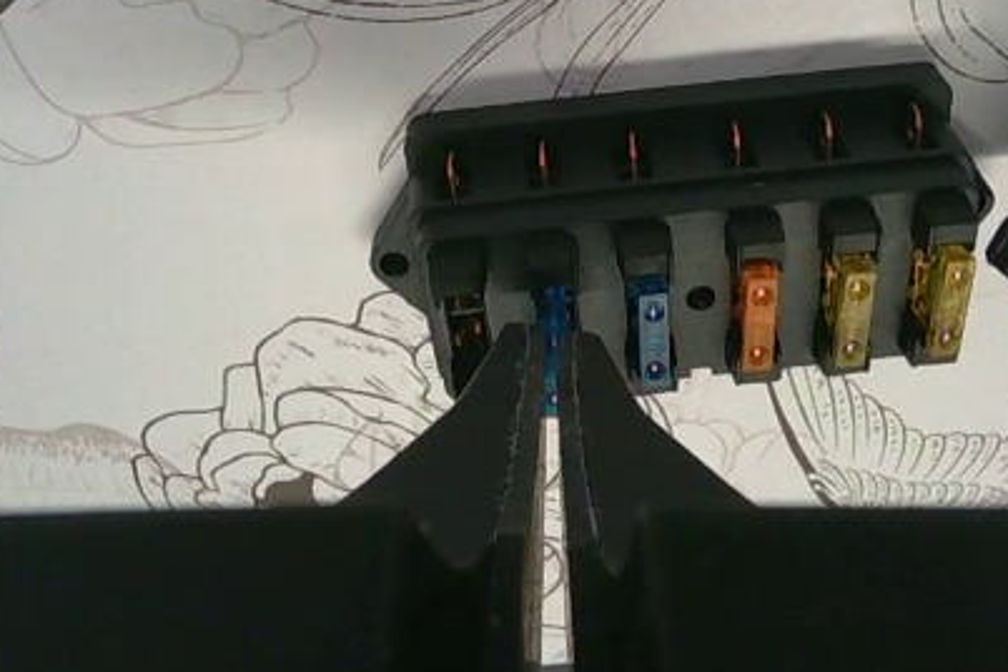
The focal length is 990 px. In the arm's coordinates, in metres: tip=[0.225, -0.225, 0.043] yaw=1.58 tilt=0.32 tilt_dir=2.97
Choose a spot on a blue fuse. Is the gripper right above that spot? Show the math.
Blue fuse: at (650, 294)
Spot straight below the gripper: (522, 304)
Error right in the picture ≈ 0.020 m
Error up in the picture ≈ 0.004 m
Picture right, in the arm's axes = (cos(yaw), sin(yaw)) = (cos(1.58), sin(1.58)) = (-0.009, 1.000)
Picture up, in the arm's axes = (-sin(yaw), cos(yaw)) = (-1.000, -0.009)
Move = error right · picture right + error up · picture up = 0.020 · (-0.009, 1.000) + 0.004 · (-1.000, -0.009) = (-0.004, 0.020) m
Target = tip + move = (0.225, -0.225) + (-0.004, 0.020) = (0.221, -0.205) m
Length of the move = √((-0.004)² + 0.020²) = 0.02040 m
Lined up (within 0.02 m)? 0.02040 ≥ 0.02, so no
